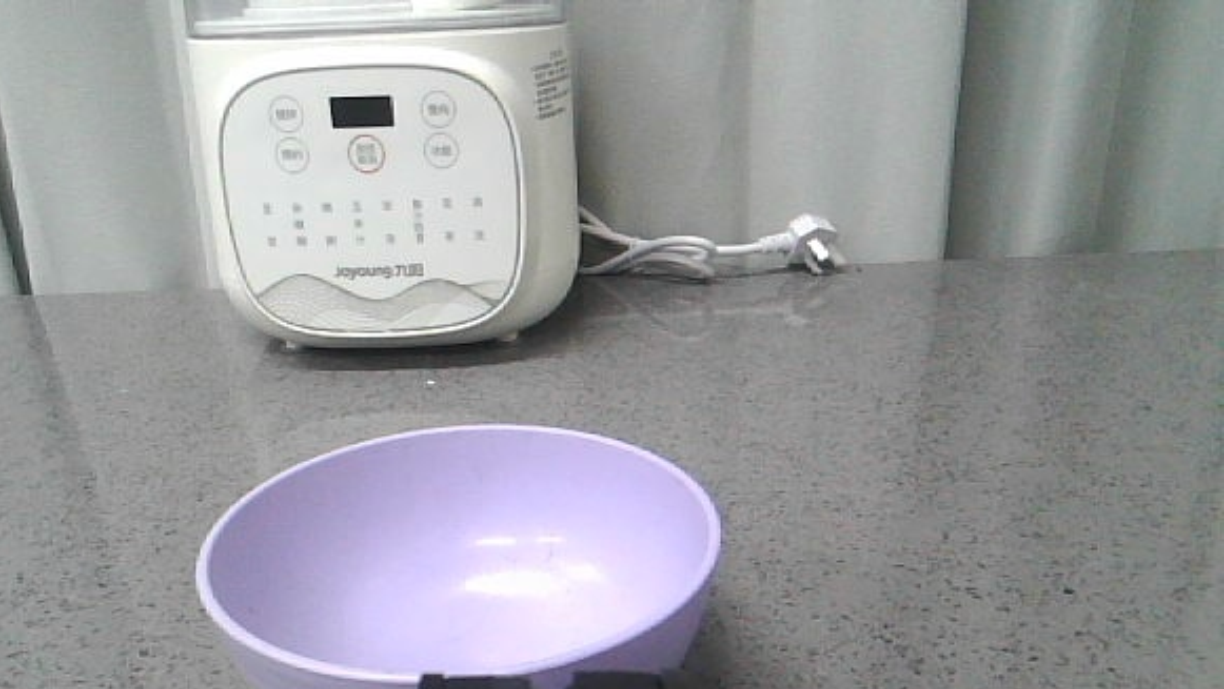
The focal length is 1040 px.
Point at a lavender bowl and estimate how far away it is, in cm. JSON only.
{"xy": [472, 548], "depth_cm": 32.6}
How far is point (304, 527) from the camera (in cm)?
30.2
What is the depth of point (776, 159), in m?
0.70
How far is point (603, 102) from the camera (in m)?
0.68
